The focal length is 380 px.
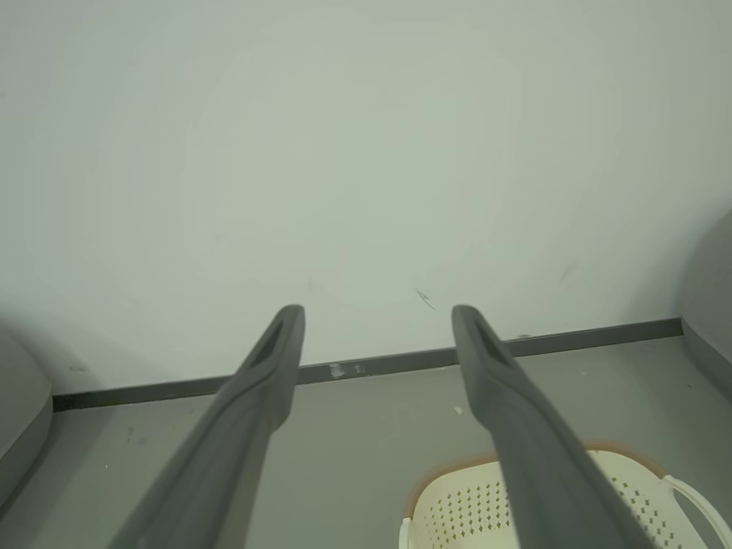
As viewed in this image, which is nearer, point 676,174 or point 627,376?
point 676,174

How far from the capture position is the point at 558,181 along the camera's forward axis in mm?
543

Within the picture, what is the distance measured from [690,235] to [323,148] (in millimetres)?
611

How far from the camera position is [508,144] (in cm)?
51.9

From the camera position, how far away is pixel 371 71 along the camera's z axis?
47.9 centimetres

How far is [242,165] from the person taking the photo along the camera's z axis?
55.2 centimetres

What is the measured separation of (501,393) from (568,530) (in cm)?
2.9

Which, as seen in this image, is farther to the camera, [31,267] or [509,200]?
[31,267]

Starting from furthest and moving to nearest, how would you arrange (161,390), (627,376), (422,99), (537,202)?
(161,390), (627,376), (537,202), (422,99)

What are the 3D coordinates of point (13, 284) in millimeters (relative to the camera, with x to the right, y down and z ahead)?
(-626, 19, 670)

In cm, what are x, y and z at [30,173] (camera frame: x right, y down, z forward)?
(-50.8, -15.3, 56.6)

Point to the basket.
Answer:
(630,489)

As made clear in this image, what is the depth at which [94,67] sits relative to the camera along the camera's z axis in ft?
1.606

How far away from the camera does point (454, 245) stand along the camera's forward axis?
1.992ft

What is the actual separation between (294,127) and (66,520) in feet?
2.292

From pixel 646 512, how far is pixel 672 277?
0.426 m

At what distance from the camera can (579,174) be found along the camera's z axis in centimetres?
53.5

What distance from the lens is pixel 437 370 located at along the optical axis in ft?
2.401
